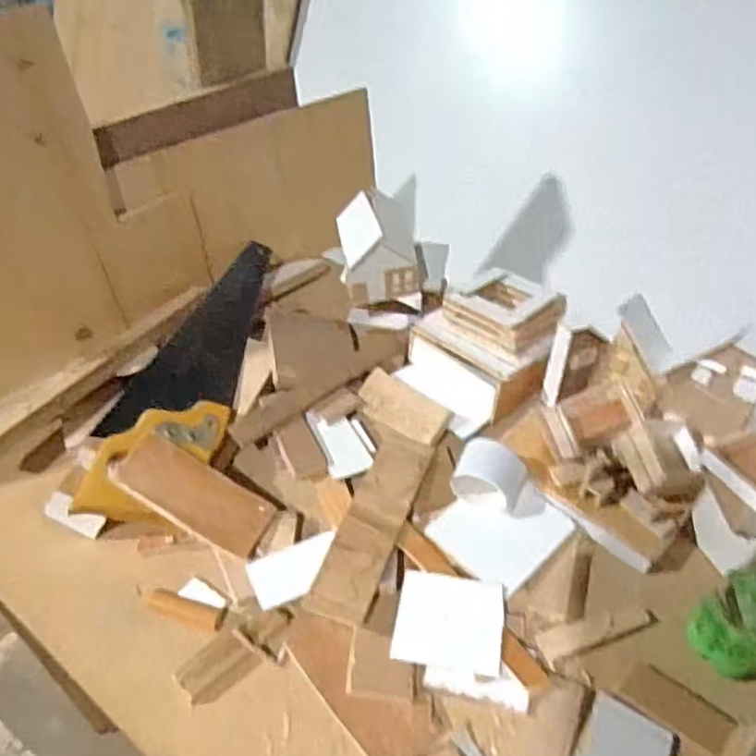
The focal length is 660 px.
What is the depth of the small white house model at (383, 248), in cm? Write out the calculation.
Edge pixels: (378, 190), (378, 302)
Actual span ≈ 12.6 cm
Span in pixels = 302 - 190 = 112 px
Distance = focal length * actual span / span in pixels = 660 * 12.6 / 112 = 74.2 cm
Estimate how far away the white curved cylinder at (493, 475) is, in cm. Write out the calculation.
Edge pixels: (457, 461), (523, 488)
Actual span ≈ 6.6 cm
Span in pixels = sqrt((523 - 457)^2 + (488 - 461)^2) = 71 px
Distance = focal length * actual span / span in pixels = 660 * 6.6 / 71 = 61.4 cm
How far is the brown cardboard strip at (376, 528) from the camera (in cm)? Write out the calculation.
Edge pixels: (410, 440), (330, 619)
Actual span ≈ 17.5 cm
Span in pixels = sqrt((410 - 330)^2 + (619 - 440)^2) = 196 px
Distance = focal length * actual span / span in pixels = 660 * 17.5 / 196 = 58.9 cm
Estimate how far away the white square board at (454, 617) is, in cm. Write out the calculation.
Edge pixels: (396, 616), (503, 635)
Actual span ≈ 8.7 cm
Span in pixels = sqrt((503 - 396)^2 + (635 - 616)^2) = 109 px
Distance = focal length * actual span / span in pixels = 660 * 8.7 / 109 = 52.7 cm
